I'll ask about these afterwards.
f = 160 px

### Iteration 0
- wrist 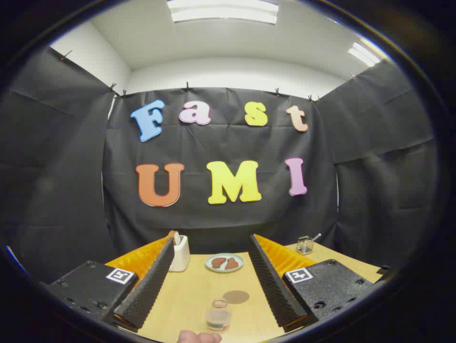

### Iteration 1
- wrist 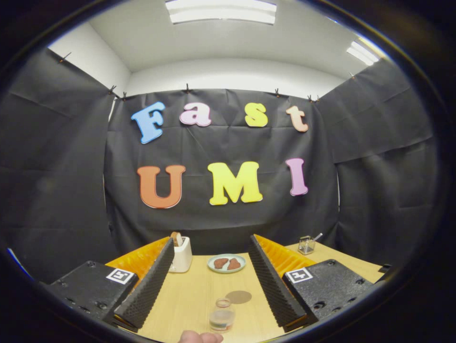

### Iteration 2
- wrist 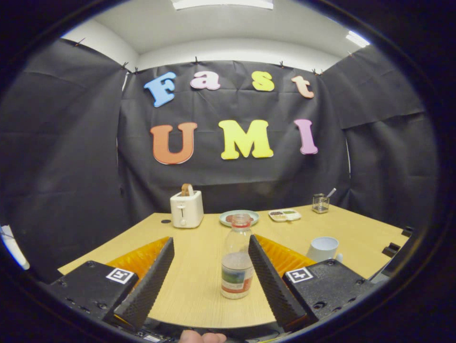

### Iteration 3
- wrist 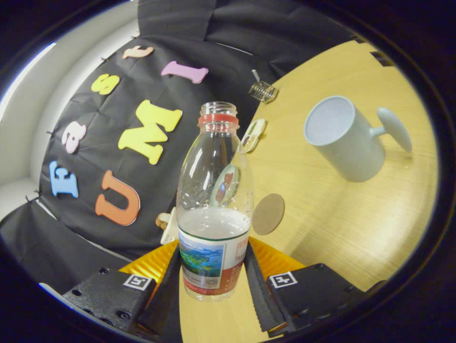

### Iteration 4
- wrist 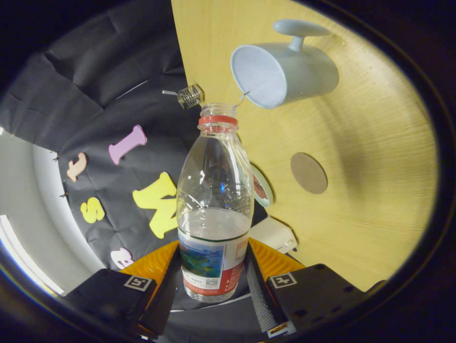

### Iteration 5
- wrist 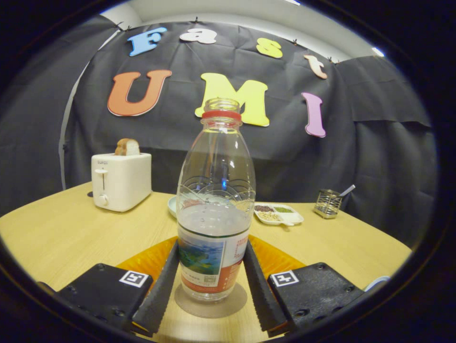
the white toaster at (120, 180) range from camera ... 12.4 inches
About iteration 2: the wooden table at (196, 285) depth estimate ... 10.7 inches
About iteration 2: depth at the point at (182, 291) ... 9.6 inches
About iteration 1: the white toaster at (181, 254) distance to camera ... 22.9 inches
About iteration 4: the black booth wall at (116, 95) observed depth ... 28.3 inches
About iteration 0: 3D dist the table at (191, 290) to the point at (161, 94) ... 58.2 inches
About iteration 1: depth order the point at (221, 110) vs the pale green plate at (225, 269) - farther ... the point at (221, 110)
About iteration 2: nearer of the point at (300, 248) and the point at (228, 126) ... the point at (300, 248)
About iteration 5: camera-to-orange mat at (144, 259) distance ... 3.3 inches
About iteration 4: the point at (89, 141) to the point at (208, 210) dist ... 46.7 inches
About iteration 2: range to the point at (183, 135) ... 37.4 inches
